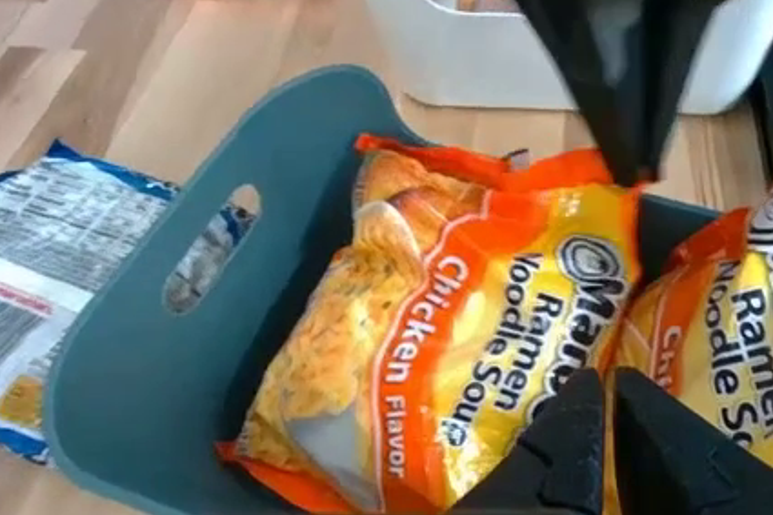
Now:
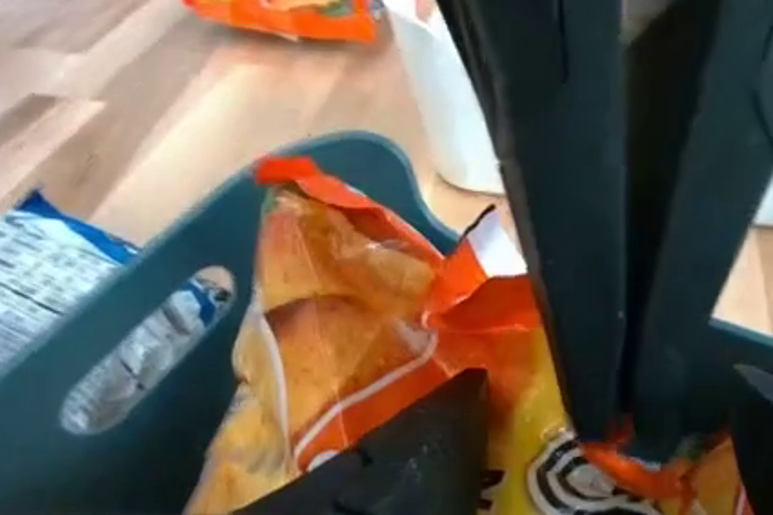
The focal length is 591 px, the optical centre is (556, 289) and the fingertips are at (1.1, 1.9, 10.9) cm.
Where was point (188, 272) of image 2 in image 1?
[228, 192]
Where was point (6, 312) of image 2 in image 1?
[71, 240]
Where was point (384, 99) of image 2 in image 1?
[346, 24]
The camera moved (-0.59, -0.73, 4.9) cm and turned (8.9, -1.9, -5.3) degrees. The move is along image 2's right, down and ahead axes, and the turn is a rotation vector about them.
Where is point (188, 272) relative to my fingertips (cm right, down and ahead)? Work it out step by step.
Same point in image 1: (228, 192)
Lens distortion: small
Without the rotation = (228, 192) rotated by (-8.9, 1.9, 5.3) degrees = (264, 258)
Disparity in x = 264 - 188 = 76 px
Pixels from centre = 264 - 556 = -292 px
Depth = (focal length · move right - pixels from centre · move ahead) / disparity = (591 · (-0.59) - (-292) · 4.9) / 76 = (-348.69 - (-1430.8)) / 76 = 1082.11 / 76 = 14.2 cm
Right of the camera ≈ -9.0 cm
Down from the camera ≈ -0.4 cm
From the fingertips = (right, down, depth) - fingertips = (-9.0, -0.4, 14.2) - (1.1, 1.9, 10.9) = (-10.1, -2.3, 3.3) cm
Between the fingers? no
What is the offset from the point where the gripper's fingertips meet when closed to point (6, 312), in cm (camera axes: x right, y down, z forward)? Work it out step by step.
Same point in image 1: (71, 240)
Lens distortion: small
Without the rotation = (71, 240) rotated by (-8.9, 1.9, 5.3) degrees = (108, 290)
Disparity in x = 108 - 6 = 102 px
Pixels from centre = 108 - 556 = -448 px
Depth = (focal length · move right - pixels from centre · move ahead) / disparity = (591 · (-0.59) - (-448) · 4.9) / 102 = (-348.69 - (-2195.2)) / 102 = 1846.51 / 102 = 18.1 cm
Right of the camera ≈ -17.1 cm
Down from the camera ≈ 0.7 cm
From the fingertips = (right, down, depth) - fingertips = (-17.1, 0.7, 18.1) - (1.1, 1.9, 10.9) = (-18.2, -1.2, 7.2) cm
Between the fingers? no
